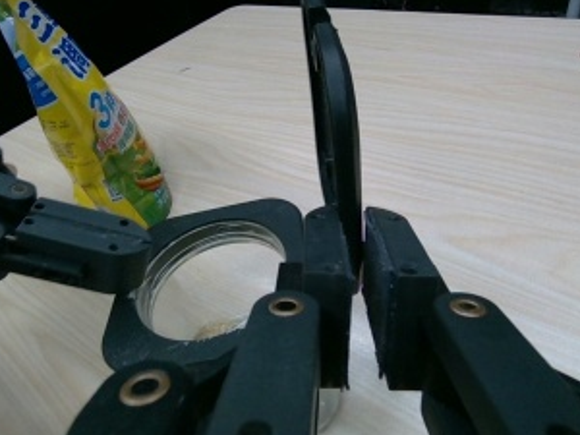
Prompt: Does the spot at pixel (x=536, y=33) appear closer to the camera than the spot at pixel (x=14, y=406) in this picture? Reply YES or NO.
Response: NO

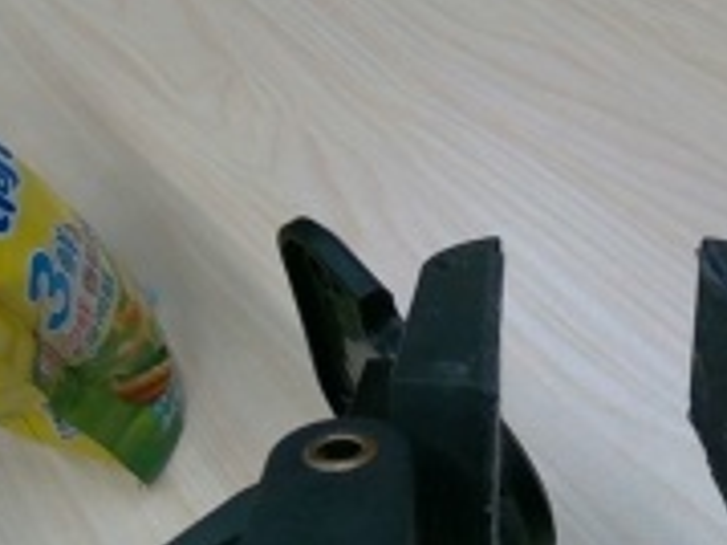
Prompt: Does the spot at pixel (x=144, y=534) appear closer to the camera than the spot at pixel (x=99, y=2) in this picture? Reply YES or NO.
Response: YES

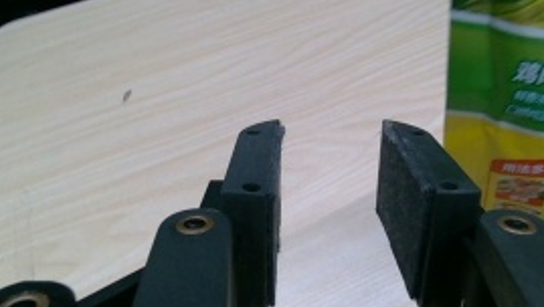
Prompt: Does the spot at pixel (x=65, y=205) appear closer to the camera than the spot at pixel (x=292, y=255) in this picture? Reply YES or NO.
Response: NO

